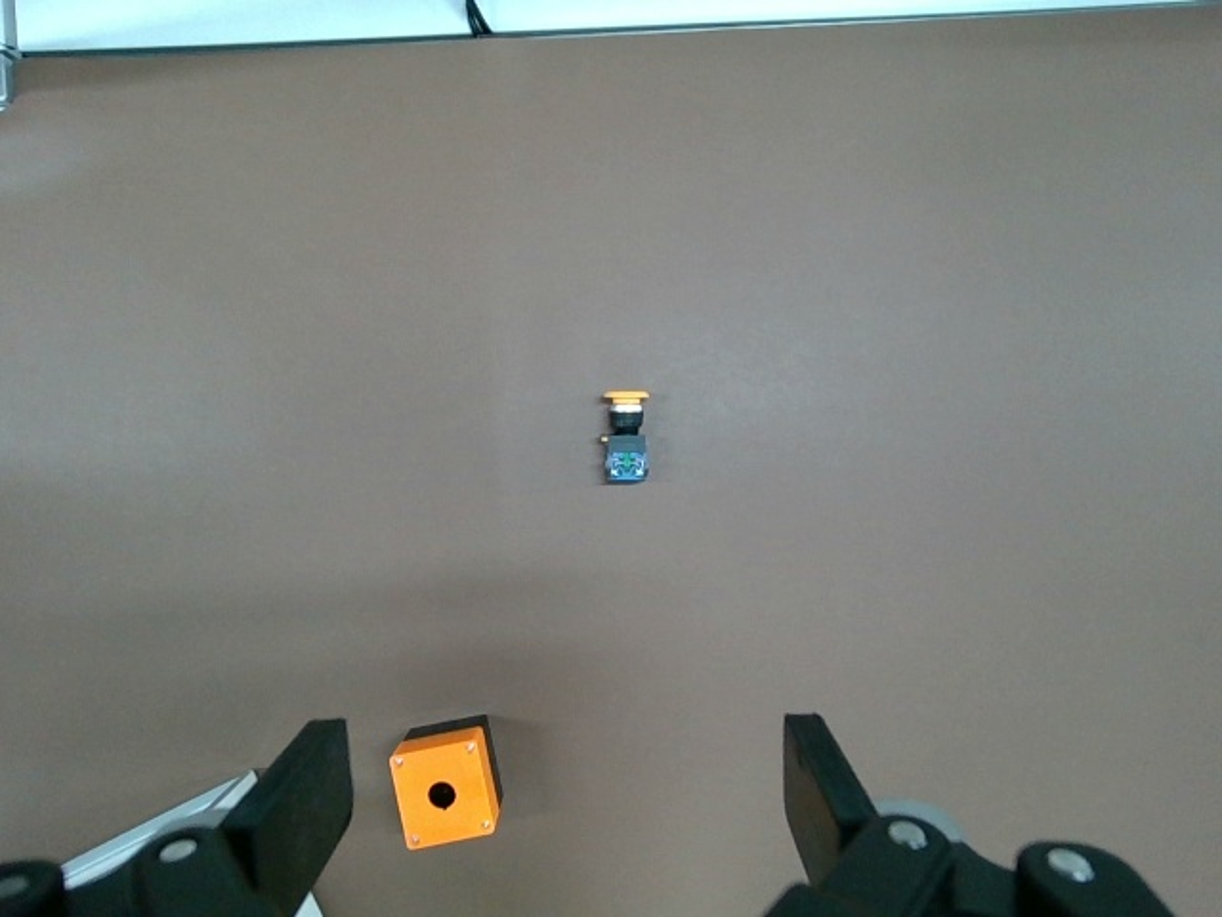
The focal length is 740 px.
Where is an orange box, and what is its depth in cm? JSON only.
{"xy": [443, 765], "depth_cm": 59.2}
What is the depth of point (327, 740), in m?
0.139
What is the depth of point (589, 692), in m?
0.653
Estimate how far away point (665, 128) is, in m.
0.644
